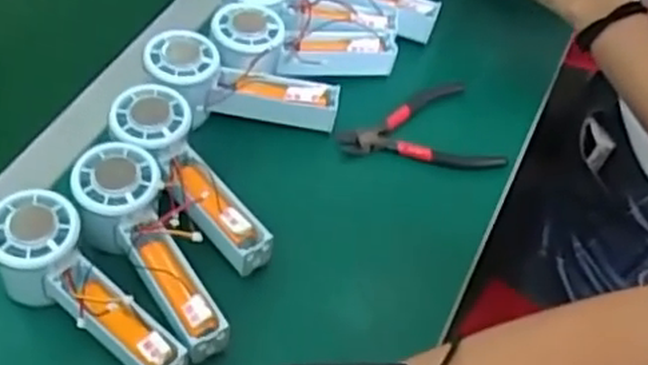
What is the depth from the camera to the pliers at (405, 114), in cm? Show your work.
Edges: (339, 137), (507, 161)
Real span across the line of sight ≈ 13.3 cm
Span in pixels = √((507 - 339)² + (161 - 137)²) = 170 px
Focal length ≈ 770 px
Depth = focal length × real span / span in pixels = 770 × 13.3 / 170 = 60.2 cm
